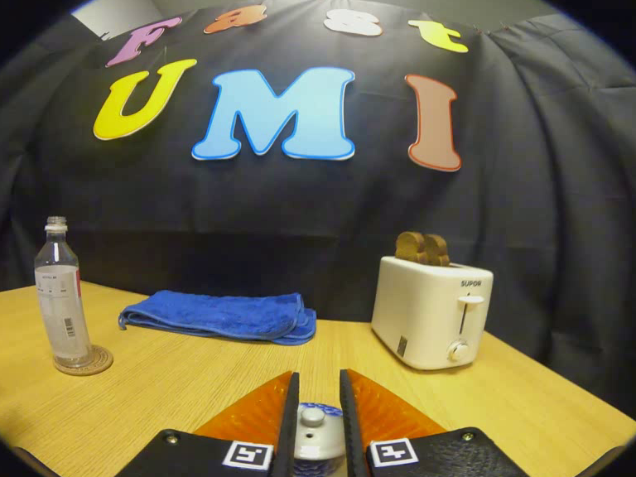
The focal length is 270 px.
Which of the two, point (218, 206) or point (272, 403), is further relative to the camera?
point (218, 206)

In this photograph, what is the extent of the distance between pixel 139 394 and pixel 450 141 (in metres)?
0.795

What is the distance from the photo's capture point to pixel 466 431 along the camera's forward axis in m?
0.054

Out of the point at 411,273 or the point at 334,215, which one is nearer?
the point at 411,273

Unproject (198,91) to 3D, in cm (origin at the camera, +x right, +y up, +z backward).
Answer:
(-30.2, 43.8, -53.2)

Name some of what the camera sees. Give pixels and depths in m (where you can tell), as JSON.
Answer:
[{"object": "folded blue cloth", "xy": [219, 316], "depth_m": 0.419}, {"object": "bottle", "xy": [60, 296]}, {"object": "wooden table", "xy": [181, 387], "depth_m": 0.225}, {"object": "white toaster", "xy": [431, 312], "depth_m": 0.305}, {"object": "teapot lid", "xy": [312, 438]}]

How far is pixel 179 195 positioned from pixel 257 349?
40.8cm

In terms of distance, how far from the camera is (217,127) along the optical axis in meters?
0.529

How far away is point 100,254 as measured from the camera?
52.8 centimetres

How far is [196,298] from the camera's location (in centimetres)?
51.2

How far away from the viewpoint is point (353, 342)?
1.384 feet

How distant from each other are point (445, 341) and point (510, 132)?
673 mm

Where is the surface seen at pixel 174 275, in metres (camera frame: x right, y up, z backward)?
(-0.329, -0.090, -0.538)

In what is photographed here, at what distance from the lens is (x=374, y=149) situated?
54.8cm

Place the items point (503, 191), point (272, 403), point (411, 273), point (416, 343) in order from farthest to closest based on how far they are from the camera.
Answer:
point (503, 191) → point (411, 273) → point (416, 343) → point (272, 403)

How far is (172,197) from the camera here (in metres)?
0.526

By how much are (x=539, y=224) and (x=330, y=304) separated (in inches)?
21.97

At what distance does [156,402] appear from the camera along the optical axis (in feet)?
0.600
